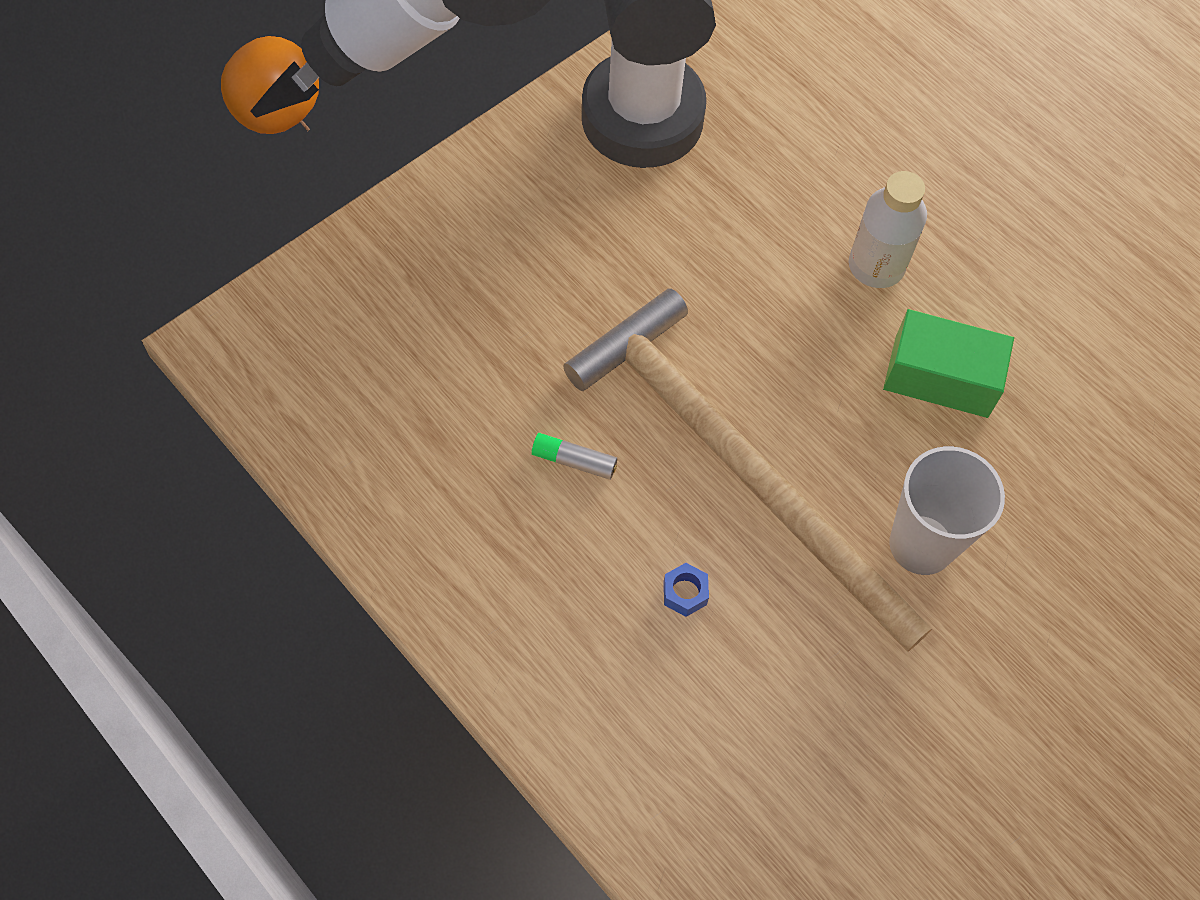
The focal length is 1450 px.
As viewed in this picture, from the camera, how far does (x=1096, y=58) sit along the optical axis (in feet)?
4.35

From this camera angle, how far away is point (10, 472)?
1892mm

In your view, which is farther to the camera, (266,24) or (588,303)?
(266,24)

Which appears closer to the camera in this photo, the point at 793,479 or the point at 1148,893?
the point at 1148,893

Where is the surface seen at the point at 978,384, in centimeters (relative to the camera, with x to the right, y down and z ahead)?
(29.3, -5.1, 112.2)

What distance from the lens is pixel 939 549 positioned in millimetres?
1036

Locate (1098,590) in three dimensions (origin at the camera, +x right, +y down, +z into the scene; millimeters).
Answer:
(379, 107, 1101)

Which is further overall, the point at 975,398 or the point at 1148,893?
the point at 975,398

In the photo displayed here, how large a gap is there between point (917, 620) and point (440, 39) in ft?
4.83

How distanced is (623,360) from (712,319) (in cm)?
8.9

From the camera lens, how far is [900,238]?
1.15 metres

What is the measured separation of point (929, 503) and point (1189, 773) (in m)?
0.27

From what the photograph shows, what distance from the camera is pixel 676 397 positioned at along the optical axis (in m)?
1.14

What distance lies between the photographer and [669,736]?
1.04m

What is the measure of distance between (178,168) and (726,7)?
1.06 meters

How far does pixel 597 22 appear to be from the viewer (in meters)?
2.25

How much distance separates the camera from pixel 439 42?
2.23 m
